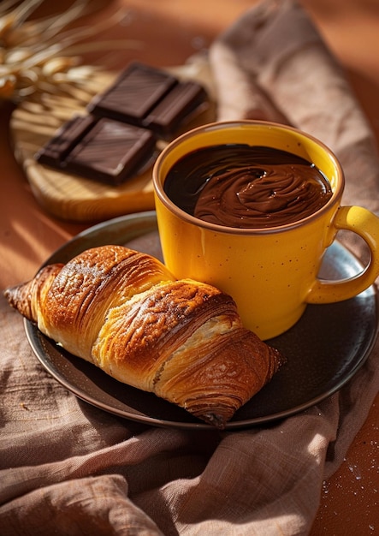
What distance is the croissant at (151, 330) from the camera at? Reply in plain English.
18.3 inches or so.
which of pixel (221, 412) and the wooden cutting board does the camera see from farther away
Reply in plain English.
The wooden cutting board is further away.
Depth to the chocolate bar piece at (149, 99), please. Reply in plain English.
Approximately 25.4 inches.
